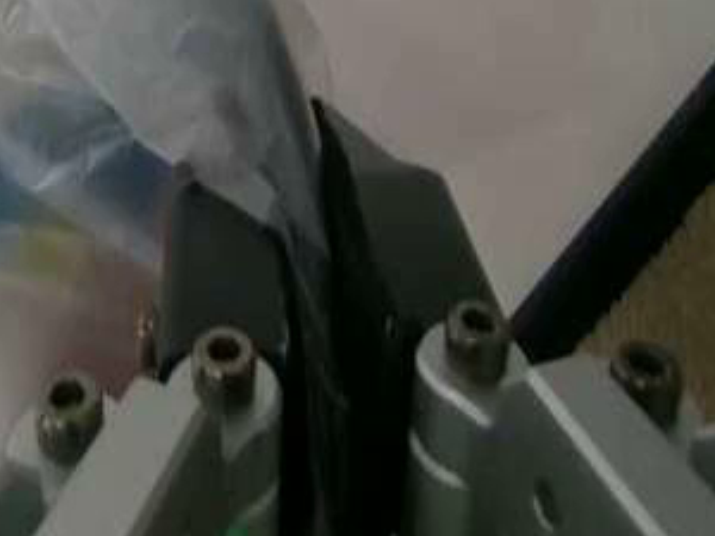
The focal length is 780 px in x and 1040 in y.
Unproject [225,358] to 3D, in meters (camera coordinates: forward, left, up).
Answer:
(0.091, 0.016, -0.008)

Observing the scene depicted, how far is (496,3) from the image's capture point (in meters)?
0.459

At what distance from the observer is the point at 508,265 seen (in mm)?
539

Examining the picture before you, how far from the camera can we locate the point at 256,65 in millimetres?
121

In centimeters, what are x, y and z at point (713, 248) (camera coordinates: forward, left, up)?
(53.4, -21.7, 1.1)

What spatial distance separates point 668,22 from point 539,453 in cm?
45.8

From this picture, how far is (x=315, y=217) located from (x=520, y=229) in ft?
1.390

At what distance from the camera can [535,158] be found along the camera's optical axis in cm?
51.0

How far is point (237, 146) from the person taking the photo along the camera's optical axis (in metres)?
0.116

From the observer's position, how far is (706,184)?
54.5 cm

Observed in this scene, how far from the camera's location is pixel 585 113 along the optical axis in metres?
0.506

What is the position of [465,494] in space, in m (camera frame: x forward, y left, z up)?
(0.097, -0.012, -0.020)

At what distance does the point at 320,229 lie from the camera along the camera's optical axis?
0.391ft

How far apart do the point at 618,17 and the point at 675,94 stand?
6.2 centimetres

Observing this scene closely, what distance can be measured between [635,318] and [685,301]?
30 mm

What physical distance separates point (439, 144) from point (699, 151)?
17.0 cm

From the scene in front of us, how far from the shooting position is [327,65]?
44.4 centimetres
